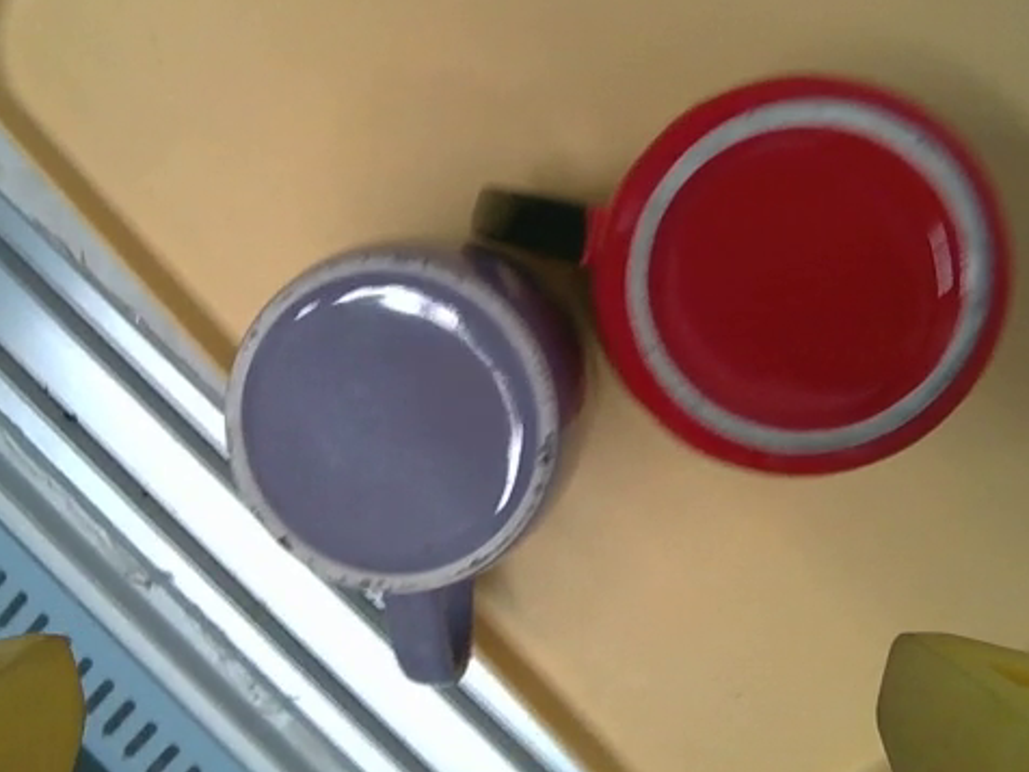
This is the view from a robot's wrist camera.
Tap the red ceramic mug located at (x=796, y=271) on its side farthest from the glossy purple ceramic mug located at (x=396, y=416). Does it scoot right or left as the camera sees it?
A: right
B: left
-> B
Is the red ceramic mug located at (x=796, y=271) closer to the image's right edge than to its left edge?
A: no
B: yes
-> B
